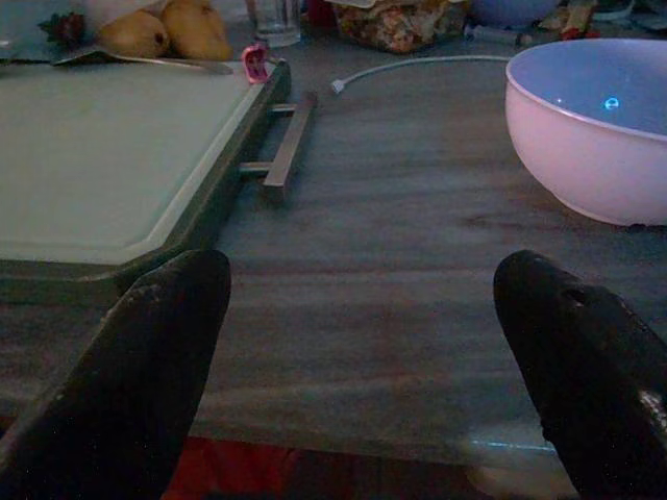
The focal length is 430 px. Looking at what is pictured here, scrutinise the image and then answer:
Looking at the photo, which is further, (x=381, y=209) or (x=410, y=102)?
(x=410, y=102)

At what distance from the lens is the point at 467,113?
309 mm

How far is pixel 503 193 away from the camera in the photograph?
9.04 inches

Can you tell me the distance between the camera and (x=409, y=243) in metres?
0.20

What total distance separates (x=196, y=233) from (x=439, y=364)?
116mm

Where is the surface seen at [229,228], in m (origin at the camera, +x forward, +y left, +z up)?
(0.217, 0.055, 0.011)

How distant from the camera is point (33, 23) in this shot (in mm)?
349

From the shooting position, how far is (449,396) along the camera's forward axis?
0.14 m

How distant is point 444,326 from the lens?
0.541 feet

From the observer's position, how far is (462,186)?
0.773ft

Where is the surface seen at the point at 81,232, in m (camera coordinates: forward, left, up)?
(0.190, 0.114, 0.008)

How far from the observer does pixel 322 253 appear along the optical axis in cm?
20.0

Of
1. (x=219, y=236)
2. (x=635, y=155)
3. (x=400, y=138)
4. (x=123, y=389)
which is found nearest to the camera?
(x=123, y=389)

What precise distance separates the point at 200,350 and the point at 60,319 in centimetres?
12.6

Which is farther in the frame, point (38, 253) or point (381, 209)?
point (381, 209)

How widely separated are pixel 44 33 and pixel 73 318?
1.023 feet

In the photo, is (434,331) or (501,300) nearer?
(501,300)

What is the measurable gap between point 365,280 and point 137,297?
122 mm

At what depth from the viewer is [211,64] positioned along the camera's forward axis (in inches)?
13.68

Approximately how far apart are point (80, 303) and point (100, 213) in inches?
1.97

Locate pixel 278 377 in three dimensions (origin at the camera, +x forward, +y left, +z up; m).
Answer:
(0.153, 0.021, -0.046)

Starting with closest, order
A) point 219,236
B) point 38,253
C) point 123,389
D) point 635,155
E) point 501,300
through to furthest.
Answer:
point 123,389
point 501,300
point 635,155
point 38,253
point 219,236
